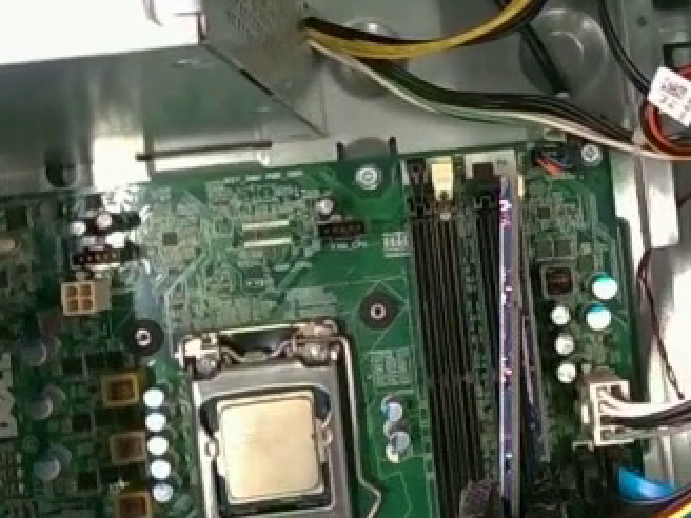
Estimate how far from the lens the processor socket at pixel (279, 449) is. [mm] 272 mm
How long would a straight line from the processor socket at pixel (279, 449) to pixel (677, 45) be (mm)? 185 mm
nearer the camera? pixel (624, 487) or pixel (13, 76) pixel (13, 76)
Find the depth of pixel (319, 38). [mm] 257 mm
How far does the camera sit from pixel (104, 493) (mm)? 284 mm
